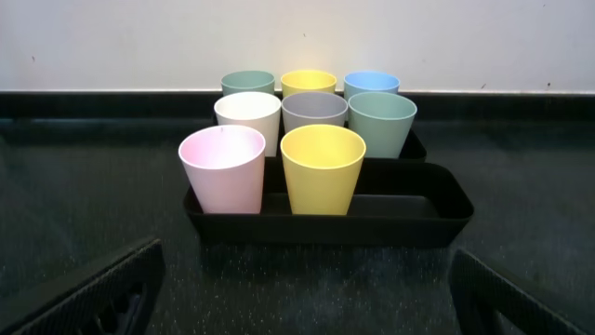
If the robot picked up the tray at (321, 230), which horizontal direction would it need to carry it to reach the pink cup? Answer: left
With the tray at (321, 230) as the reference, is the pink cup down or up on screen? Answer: up
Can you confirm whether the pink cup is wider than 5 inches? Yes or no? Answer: No
